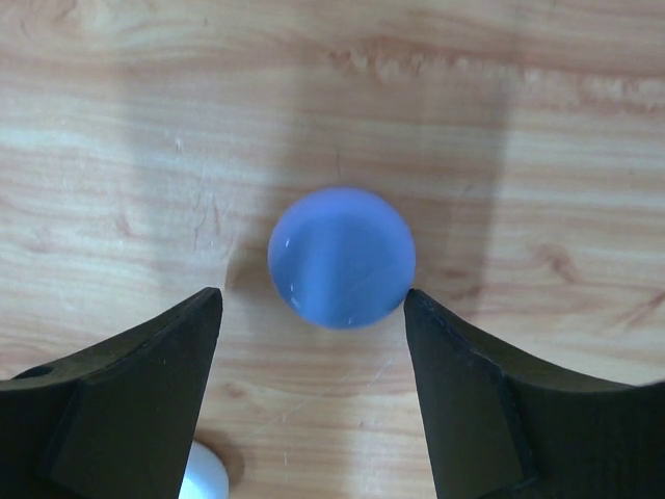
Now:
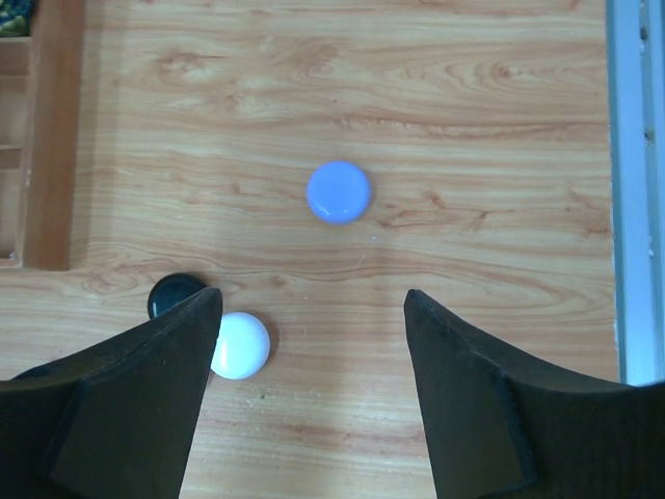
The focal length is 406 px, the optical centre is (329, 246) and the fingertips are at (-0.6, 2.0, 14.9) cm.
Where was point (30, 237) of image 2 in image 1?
out of view
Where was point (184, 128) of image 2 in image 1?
out of view
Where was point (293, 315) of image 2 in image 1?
[263, 438]
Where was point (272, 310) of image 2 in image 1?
[228, 429]
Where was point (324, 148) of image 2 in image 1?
[313, 135]
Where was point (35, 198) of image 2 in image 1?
out of view
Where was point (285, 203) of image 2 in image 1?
[231, 258]
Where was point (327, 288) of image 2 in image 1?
[321, 406]
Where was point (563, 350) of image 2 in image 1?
out of view
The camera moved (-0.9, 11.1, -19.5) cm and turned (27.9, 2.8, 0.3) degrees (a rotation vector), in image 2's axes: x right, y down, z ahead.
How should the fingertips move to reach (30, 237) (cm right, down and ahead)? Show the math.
Same point in image 1: out of view, so can't triangulate
Estimated depth ≈ 28.9 cm
Right of the camera ≈ -21.6 cm
Down from the camera ≈ -0.7 cm
Offset = (right, down, depth) − fingertips = (-21.6, -0.7, 28.9) − (-0.6, 2.0, 14.9) = (-21.0, -2.7, 14.0) cm
Would closing now pinch that exact spot? no
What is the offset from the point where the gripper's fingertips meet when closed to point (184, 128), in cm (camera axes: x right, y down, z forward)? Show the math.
Same point in image 1: out of view, so can't triangulate
Estimated depth ≈ 33.9 cm
Right of the camera ≈ -12.2 cm
Down from the camera ≈ -10.0 cm
Offset = (right, down, depth) − fingertips = (-12.2, -10.0, 33.9) − (-0.6, 2.0, 14.9) = (-11.6, -12.0, 19.0) cm
Would closing now pinch that exact spot? no
